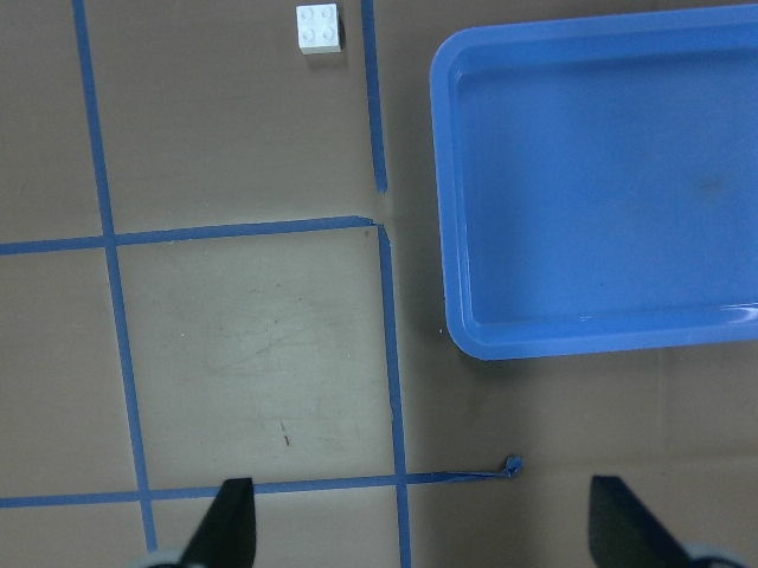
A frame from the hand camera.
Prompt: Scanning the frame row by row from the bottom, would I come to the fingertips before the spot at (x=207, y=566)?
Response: No.

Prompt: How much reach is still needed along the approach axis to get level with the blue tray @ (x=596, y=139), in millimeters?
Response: Ignoring sideways offset, the blue tray @ (x=596, y=139) is ahead of the fingertips along the gripper's pointing direction by 320 millimeters.

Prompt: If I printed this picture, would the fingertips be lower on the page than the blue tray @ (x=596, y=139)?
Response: Yes.

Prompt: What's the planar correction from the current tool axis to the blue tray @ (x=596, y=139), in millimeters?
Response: Depth aside, aligning with the blue tray @ (x=596, y=139) needs a move of 169 millimeters to the right and 149 millimeters up.

